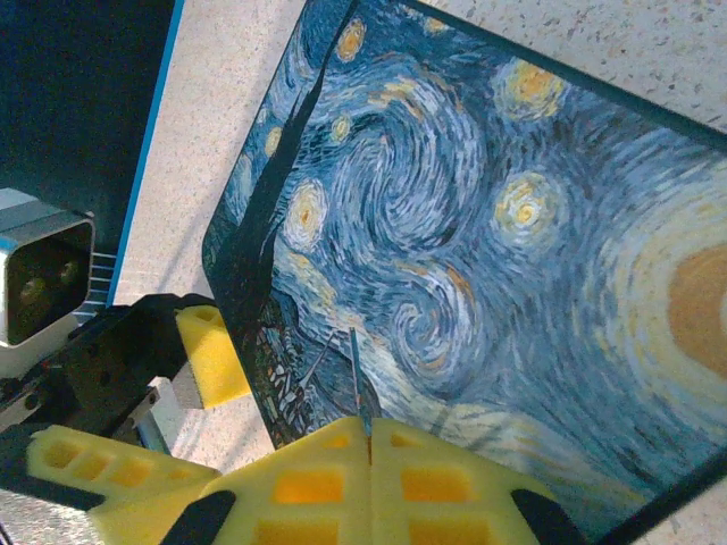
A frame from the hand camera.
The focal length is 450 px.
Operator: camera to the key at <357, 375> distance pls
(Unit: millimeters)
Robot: 116 millimeters
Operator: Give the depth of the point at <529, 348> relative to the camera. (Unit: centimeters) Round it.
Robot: 8 centimeters
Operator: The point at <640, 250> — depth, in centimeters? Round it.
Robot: 7 centimeters
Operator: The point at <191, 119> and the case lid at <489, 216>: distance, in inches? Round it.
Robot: 17 inches
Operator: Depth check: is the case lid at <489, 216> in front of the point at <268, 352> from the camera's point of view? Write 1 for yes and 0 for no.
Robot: 1
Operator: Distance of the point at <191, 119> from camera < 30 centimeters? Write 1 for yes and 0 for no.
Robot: 0
